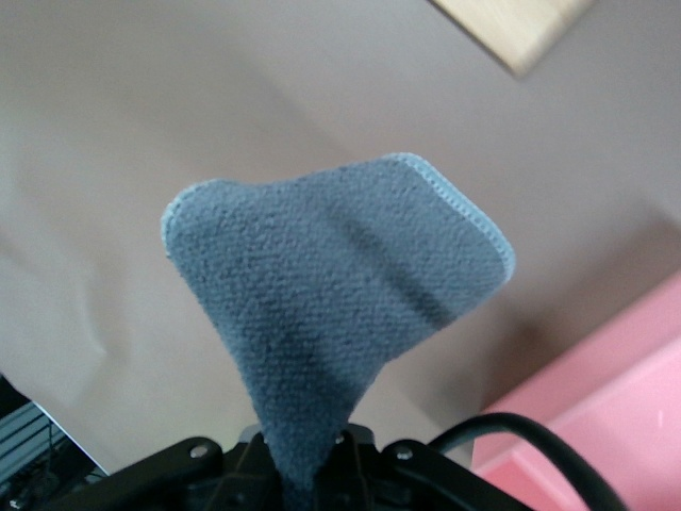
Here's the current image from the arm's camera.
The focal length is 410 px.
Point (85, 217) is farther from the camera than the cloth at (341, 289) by 41cm.
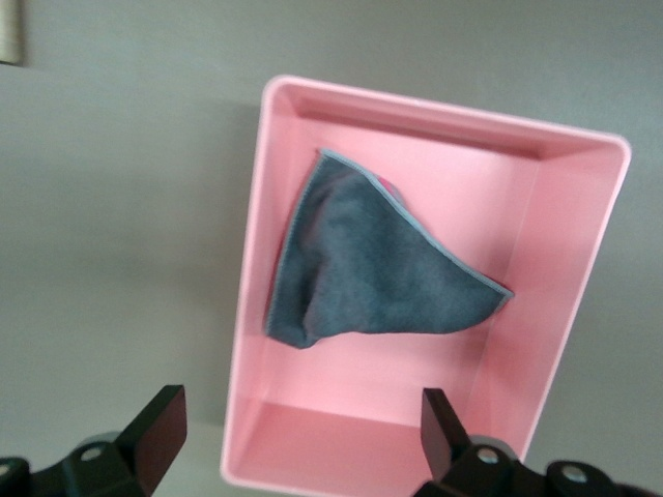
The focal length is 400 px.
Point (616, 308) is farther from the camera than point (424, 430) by 25cm.
